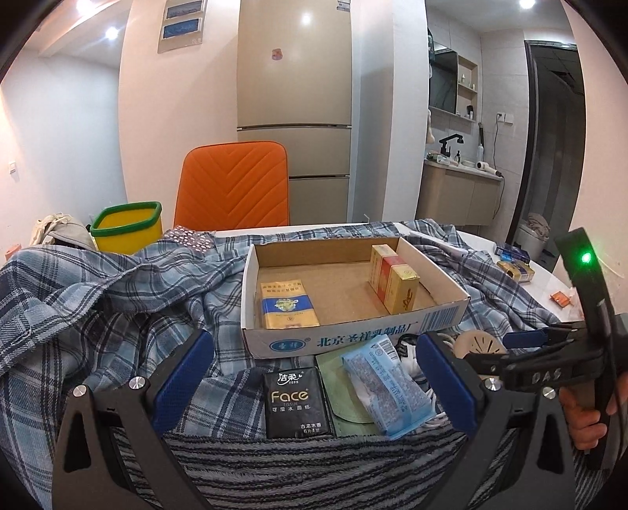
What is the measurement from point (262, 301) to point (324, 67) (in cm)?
107.2

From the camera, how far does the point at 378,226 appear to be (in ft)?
1.716

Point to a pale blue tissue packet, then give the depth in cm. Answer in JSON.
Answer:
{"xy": [387, 392], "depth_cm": 14.6}

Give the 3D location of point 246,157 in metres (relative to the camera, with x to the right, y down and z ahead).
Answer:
(-0.185, -0.291, 0.612)

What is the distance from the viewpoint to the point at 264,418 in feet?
0.544

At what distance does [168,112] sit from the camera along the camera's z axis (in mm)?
1129

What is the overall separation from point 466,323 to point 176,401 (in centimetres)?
31.8

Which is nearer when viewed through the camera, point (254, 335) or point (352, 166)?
point (254, 335)

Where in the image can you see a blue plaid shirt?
(98,298)

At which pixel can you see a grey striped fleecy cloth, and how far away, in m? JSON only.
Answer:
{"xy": [314, 463], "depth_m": 0.106}

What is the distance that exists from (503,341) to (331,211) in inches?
41.31

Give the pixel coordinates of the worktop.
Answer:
[550,282]

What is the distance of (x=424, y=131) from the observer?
111.1 centimetres

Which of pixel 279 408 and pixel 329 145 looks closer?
pixel 279 408

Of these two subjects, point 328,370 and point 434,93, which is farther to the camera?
point 434,93

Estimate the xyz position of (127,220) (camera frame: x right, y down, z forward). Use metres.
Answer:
(-0.357, -0.079, 0.360)

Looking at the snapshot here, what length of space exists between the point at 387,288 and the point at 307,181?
0.911 meters

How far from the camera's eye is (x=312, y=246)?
36.4 cm

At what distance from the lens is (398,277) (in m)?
0.246

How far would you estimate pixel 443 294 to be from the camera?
0.272 m

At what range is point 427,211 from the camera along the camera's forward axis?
1.419 meters

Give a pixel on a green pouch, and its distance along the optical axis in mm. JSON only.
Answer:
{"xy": [334, 376], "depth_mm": 191}
